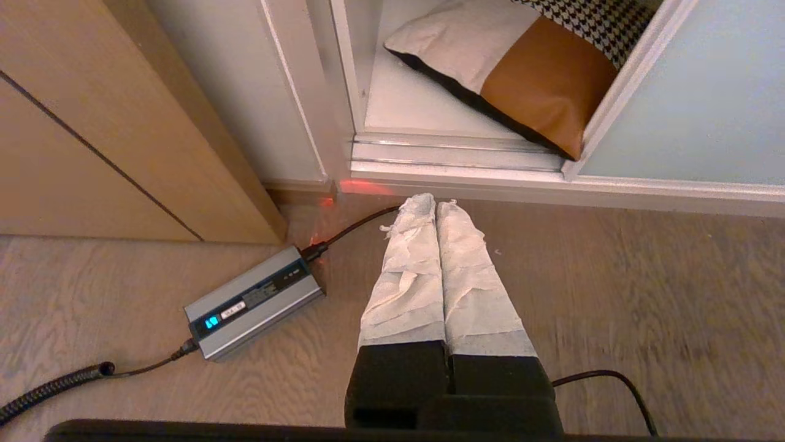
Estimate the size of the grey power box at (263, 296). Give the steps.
Physical span ≈ 21.0 cm
Opposite edges: (194, 337), (309, 270)
Apparent span = √((309 - 194)² + (337 - 270)²) = 133 px
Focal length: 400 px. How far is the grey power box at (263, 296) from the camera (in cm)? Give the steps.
Distance from the camera = focal length · physical span / apparent span = 400 · 21.0 / 133 = 63.2 cm
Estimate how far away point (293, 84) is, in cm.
53.4
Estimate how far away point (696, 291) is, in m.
0.70
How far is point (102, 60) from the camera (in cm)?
35.6
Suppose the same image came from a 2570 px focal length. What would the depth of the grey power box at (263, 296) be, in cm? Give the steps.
Distance from the camera = focal length · physical span / apparent span = 2570 · 21.0 / 133 = 405.8 cm
